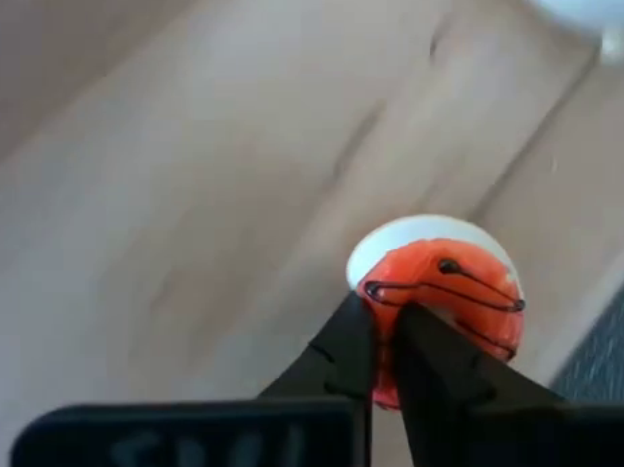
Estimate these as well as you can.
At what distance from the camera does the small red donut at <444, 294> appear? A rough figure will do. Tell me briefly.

Roughly 0.10 meters.

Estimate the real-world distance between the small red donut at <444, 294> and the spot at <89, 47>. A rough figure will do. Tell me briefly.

Looks like 0.09 meters.

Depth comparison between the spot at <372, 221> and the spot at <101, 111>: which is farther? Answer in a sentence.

The more distant is the spot at <372, 221>.

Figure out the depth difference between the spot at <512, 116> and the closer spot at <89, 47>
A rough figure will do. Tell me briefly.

Roughly 0.03 meters farther from the camera.

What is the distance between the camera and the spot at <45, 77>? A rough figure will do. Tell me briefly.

Somewhere near 0.09 meters.

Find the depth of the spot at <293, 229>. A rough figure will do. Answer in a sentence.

It's 0.11 meters away.

